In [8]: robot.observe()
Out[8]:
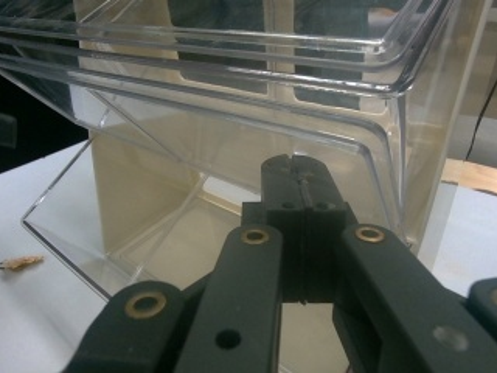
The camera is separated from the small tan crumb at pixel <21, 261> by 0.333 m.
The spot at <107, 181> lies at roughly 0.310 m from the camera.
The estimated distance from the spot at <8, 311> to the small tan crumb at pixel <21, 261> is 0.057 m.
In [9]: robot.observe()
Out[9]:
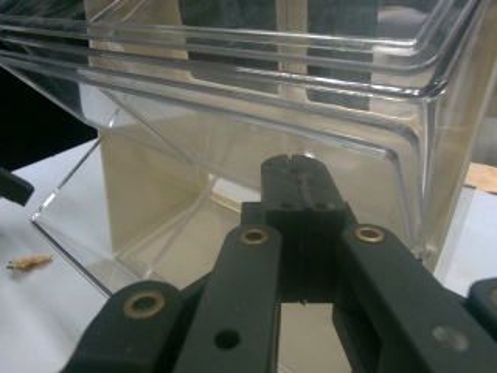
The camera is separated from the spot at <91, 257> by 0.334 m.
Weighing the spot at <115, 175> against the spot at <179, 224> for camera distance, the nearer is the spot at <115, 175>.
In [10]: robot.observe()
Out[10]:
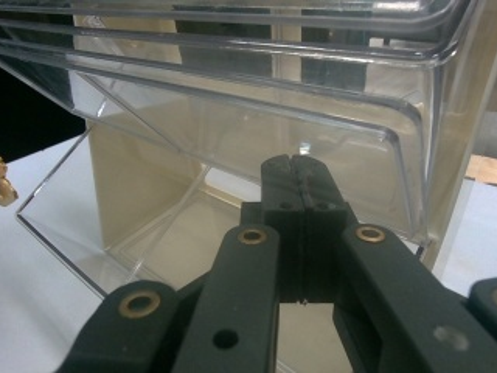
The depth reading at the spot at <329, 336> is 0.226 m.
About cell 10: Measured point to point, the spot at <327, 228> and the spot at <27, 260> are 0.334 m apart.
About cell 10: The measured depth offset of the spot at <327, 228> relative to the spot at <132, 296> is 0.027 m.
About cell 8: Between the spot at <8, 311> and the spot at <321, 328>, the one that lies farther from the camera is the spot at <8, 311>.
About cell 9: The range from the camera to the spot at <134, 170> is 0.318 m.
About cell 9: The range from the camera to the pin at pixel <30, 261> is 0.332 m.
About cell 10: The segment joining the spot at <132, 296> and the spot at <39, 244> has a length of 0.340 m.
